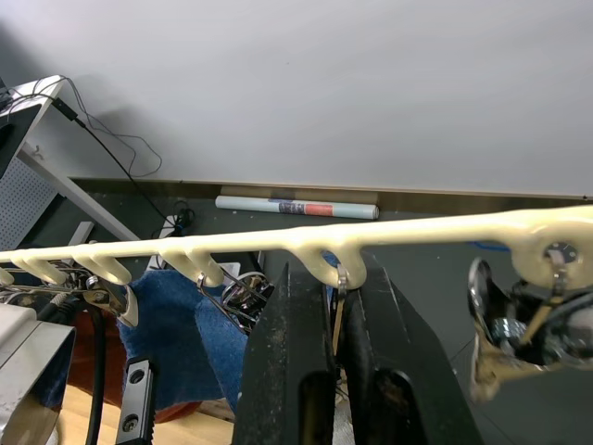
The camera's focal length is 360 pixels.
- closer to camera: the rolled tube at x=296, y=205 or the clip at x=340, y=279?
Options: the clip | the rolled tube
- the clip
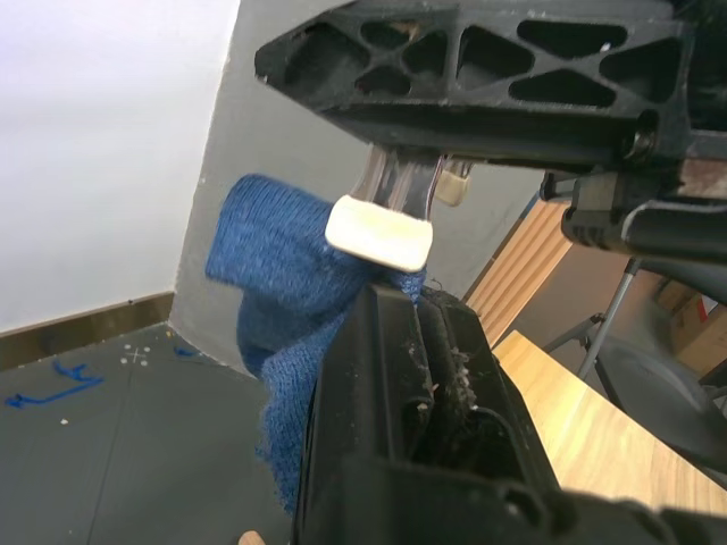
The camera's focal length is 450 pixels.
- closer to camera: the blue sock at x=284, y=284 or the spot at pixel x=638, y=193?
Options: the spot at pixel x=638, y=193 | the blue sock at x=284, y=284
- the spot at pixel x=638, y=193
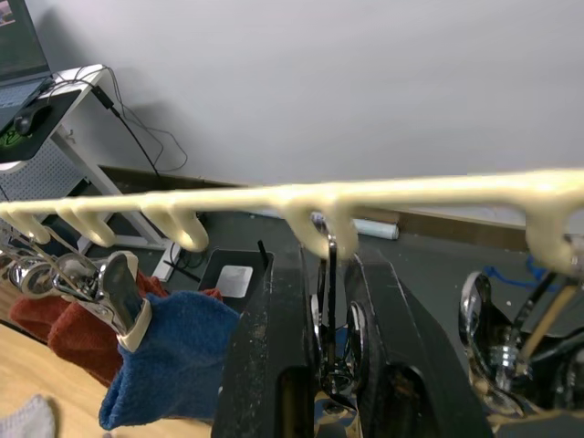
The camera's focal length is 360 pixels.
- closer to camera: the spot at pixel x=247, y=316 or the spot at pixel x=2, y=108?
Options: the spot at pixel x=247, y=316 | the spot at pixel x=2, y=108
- the spot at pixel x=247, y=316
